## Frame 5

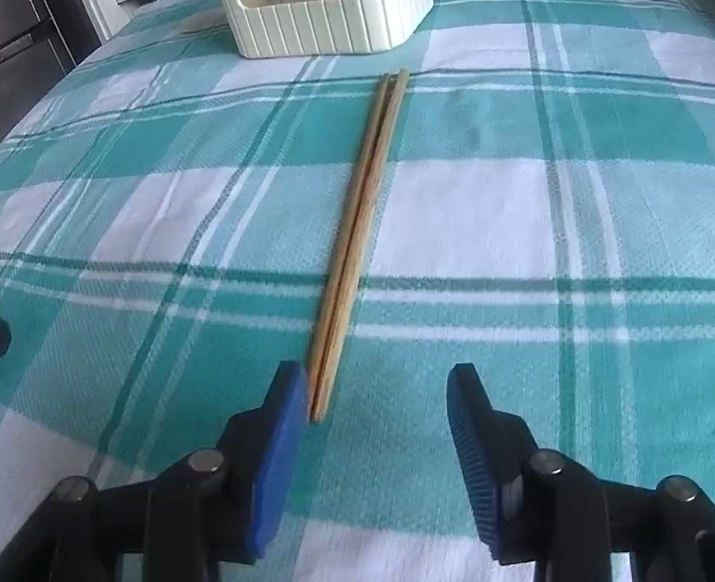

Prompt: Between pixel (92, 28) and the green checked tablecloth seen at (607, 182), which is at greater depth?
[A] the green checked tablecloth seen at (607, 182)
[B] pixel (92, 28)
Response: B

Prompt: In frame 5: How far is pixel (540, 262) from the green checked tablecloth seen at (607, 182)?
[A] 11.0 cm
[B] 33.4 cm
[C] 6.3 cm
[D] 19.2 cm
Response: C

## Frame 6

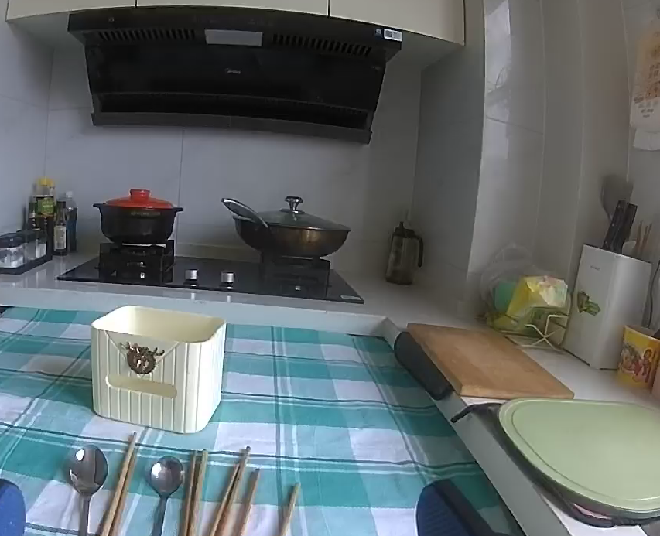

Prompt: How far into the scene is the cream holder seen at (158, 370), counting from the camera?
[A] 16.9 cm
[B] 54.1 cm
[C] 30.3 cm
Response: B

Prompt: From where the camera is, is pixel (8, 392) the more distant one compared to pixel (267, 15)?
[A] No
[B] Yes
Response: A

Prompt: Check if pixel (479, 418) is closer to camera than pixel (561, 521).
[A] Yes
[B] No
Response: B

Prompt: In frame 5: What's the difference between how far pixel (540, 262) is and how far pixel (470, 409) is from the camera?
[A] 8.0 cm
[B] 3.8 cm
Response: A

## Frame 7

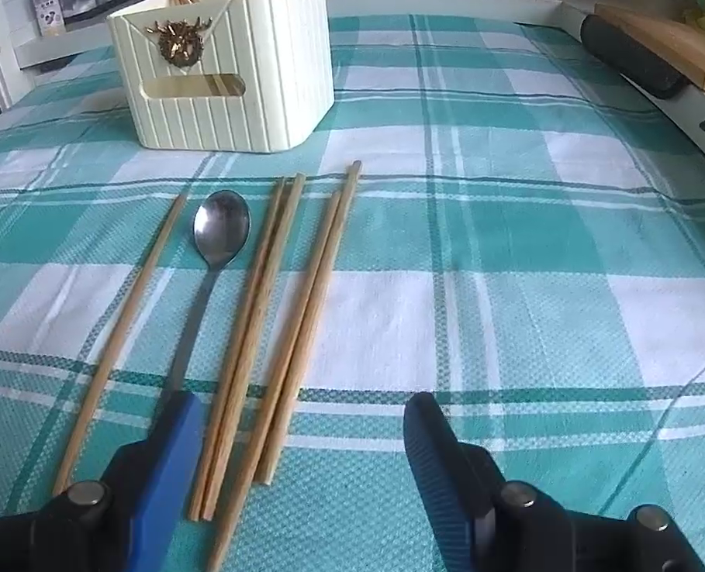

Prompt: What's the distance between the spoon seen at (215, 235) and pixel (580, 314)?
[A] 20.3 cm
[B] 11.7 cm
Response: A

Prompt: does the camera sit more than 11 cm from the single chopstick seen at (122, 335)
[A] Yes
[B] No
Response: A

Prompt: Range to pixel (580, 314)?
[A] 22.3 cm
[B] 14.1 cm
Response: A

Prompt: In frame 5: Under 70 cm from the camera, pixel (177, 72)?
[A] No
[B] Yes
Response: B

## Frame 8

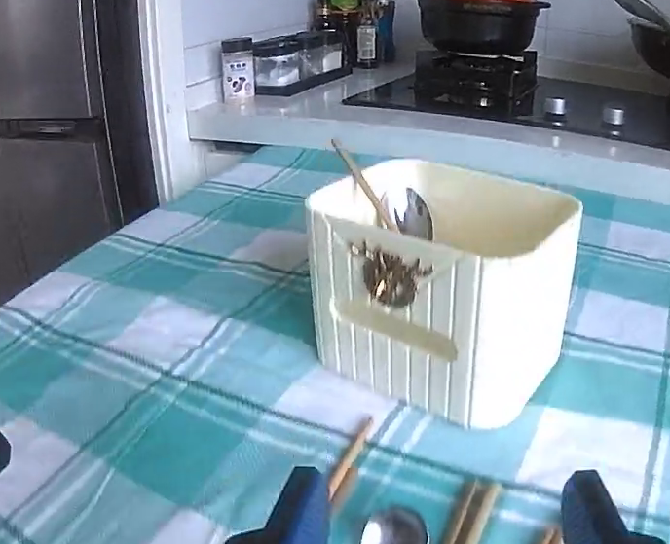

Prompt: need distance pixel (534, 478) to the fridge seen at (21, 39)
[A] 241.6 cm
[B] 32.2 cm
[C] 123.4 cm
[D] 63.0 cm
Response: C

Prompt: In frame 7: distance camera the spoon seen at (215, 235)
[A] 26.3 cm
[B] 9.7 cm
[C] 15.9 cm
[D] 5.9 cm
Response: A

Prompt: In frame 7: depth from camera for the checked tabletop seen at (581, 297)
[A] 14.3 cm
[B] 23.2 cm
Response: B

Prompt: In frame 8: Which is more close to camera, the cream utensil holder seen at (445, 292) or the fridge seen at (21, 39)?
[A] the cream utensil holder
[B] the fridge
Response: A

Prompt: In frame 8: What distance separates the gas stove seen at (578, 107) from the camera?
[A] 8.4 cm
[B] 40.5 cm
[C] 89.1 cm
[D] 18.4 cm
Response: C

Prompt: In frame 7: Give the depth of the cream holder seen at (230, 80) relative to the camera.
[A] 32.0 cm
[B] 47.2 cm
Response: A

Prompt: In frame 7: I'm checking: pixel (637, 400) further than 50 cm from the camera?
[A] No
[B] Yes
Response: A

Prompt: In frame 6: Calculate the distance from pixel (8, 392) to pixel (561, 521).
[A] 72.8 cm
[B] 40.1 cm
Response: A

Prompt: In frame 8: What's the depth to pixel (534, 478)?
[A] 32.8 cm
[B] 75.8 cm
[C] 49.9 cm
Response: A

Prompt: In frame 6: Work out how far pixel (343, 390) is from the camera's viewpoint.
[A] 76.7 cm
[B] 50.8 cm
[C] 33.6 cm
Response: A

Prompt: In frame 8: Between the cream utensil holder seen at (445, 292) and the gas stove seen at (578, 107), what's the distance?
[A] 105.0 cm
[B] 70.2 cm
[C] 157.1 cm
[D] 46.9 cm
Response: B

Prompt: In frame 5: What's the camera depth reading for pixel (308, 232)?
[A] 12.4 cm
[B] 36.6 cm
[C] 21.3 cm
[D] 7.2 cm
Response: C

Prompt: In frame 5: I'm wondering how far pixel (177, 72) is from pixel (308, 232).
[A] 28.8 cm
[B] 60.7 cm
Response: A

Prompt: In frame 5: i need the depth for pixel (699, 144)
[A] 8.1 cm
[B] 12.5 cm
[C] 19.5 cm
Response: C

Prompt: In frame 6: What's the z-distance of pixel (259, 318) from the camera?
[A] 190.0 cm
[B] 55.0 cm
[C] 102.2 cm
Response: C

